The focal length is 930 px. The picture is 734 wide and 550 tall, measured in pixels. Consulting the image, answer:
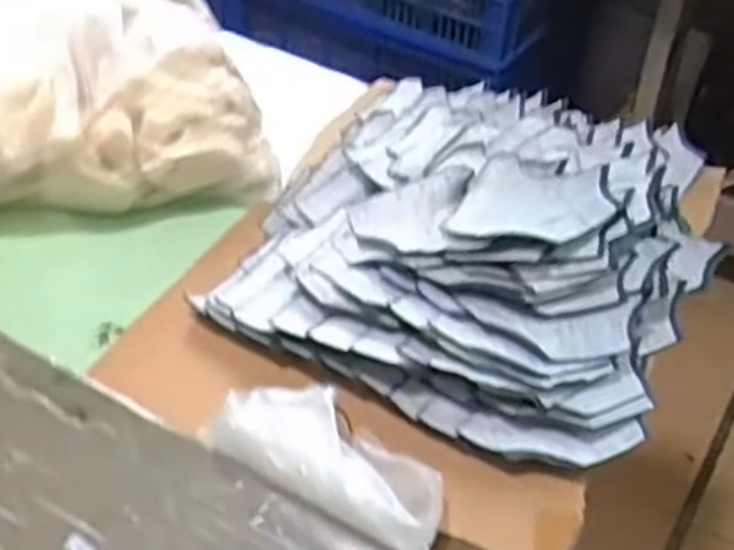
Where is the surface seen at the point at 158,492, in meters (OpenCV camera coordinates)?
(-0.129, 0.136, 0.577)

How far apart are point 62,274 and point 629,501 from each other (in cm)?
93.3

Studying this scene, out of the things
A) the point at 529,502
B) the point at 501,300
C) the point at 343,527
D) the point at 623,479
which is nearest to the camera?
the point at 343,527

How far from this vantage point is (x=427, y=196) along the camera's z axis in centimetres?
74.2

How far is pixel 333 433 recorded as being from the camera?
0.570 metres

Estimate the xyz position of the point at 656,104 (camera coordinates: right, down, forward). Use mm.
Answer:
(507, -296, 1636)

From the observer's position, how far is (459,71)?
5.740ft

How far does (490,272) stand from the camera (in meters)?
0.685

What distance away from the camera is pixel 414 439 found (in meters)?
0.647

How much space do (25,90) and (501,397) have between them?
17.95 inches

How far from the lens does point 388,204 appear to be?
0.756 metres

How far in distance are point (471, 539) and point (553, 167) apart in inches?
12.37

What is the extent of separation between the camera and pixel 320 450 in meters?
0.561

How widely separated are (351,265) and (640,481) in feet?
2.789

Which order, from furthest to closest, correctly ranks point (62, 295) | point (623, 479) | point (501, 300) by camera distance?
point (623, 479) → point (62, 295) → point (501, 300)

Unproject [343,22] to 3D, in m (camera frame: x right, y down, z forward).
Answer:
(-0.043, -0.487, 1.835)

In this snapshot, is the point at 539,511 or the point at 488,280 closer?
the point at 539,511

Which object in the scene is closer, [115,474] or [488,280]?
[115,474]

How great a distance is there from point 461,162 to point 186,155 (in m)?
0.231

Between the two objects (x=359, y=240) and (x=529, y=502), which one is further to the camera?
(x=359, y=240)

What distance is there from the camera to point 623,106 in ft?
5.822

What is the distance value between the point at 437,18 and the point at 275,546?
4.322ft

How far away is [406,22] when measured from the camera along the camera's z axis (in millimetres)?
1746
